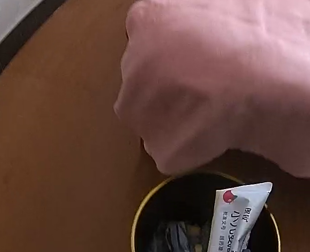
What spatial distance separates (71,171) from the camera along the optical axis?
2.329 ft

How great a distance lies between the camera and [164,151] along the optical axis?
0.487 m

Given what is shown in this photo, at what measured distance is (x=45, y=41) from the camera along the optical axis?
38.79 inches

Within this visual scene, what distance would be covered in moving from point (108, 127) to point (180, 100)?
425 millimetres

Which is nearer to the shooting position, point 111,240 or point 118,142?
point 111,240

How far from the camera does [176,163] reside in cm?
47.9

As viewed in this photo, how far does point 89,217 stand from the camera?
2.120ft

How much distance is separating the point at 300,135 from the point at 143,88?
247 millimetres

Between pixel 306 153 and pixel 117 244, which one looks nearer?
pixel 306 153

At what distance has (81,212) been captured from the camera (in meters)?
0.652

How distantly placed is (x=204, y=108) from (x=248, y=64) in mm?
86

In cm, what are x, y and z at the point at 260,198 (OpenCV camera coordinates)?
(5.5, 3.7, 13.7)

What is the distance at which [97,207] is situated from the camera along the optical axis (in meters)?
0.661

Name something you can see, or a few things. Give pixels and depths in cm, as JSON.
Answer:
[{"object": "trash bin", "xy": [142, 215], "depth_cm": 43.4}, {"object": "brown wood floor", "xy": [41, 169], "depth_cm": 70.8}, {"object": "long white packet", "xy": [232, 242], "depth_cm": 12.0}, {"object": "big pink blanket", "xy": [307, 54], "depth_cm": 39.6}]

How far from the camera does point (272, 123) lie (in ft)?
1.285

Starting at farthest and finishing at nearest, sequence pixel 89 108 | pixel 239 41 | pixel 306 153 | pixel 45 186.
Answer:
pixel 89 108 → pixel 45 186 → pixel 306 153 → pixel 239 41

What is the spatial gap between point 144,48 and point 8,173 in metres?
0.535

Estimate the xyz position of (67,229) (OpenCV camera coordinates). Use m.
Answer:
(-0.220, 0.233, 0.627)
